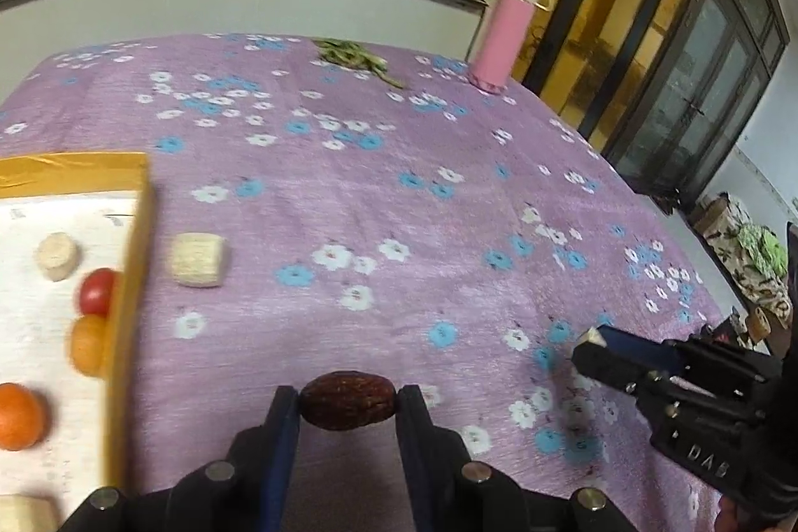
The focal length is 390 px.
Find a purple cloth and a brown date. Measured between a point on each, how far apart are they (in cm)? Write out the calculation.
Purple cloth: at (415, 239), depth: about 28.8 cm
Brown date: at (348, 400), depth: about 11.3 cm
Difference across the image: about 8.9 cm
Depth difference = 28.8 - 11.3 = 17.5 cm
Total distance = sqrt(difference across the image^2 + depth difference^2) = sqrt(8.9^2 + 17.5^2) = 19.6 cm
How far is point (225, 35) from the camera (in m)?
0.506
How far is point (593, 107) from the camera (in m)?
1.171
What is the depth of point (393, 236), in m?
0.284
